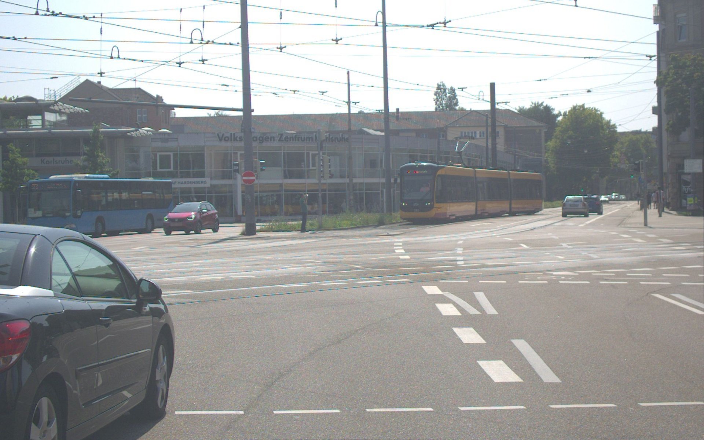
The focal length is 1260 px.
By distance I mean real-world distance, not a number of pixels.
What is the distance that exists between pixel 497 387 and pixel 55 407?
17.0 feet

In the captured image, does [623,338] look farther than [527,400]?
Yes

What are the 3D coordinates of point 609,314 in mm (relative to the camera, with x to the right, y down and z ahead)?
(3497, 1326, 16932)

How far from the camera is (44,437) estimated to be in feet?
20.5

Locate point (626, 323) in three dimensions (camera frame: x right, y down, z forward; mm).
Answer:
(3511, 1359, 15946)

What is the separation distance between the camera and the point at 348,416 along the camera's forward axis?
9.25 m

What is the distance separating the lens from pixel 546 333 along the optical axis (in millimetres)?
14760

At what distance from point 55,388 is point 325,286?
14.9 meters

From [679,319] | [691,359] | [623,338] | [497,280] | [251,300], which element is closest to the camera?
[691,359]

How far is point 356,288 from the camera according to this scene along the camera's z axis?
20.7 meters

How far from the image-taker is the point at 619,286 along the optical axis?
21.2 metres

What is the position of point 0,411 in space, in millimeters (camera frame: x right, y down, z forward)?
(-1582, 880, 5692)

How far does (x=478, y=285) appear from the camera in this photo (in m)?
21.4

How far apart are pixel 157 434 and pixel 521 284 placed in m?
13.6

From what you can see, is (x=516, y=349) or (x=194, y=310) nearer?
(x=516, y=349)

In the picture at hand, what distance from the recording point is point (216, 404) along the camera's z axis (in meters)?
9.64

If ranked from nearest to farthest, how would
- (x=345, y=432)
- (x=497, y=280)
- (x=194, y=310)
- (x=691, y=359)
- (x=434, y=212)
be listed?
1. (x=345, y=432)
2. (x=691, y=359)
3. (x=194, y=310)
4. (x=497, y=280)
5. (x=434, y=212)

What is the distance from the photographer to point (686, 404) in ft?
32.4

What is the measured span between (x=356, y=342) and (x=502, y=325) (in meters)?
2.60

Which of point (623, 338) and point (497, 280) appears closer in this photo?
point (623, 338)

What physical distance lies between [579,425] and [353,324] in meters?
7.14

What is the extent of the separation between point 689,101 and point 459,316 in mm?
66435

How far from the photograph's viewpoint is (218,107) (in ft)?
178
